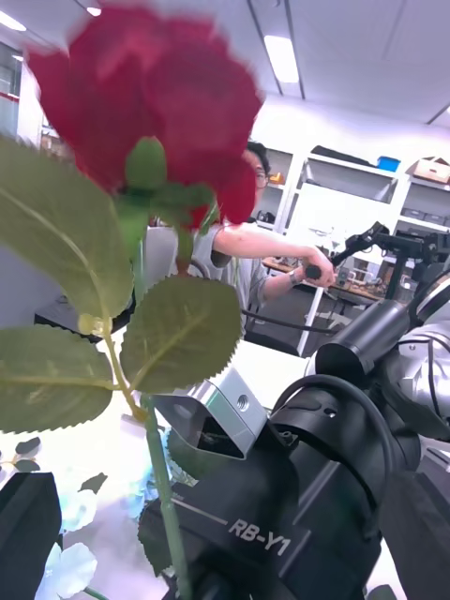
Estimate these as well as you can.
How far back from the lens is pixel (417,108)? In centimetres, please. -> about 483.8 centimetres
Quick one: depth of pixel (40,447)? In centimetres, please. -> about 55.4 centimetres
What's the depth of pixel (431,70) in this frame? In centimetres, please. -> about 385.5 centimetres
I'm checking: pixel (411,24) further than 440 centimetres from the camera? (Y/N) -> N
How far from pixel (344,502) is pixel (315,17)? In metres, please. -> about 4.343 metres
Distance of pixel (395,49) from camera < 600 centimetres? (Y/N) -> Y
